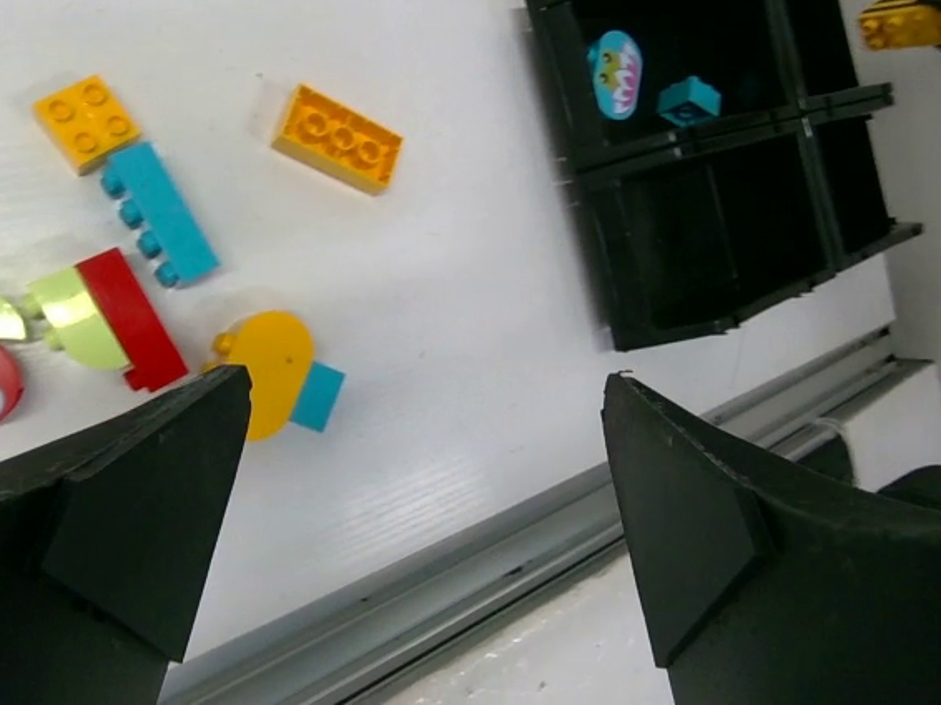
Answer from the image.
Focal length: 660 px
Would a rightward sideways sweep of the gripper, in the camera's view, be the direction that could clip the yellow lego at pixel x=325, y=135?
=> No.
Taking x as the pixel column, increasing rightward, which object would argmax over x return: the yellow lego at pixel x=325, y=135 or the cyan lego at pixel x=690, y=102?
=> The cyan lego.
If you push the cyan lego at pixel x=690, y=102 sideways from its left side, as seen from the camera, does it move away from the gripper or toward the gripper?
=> Away from the gripper.
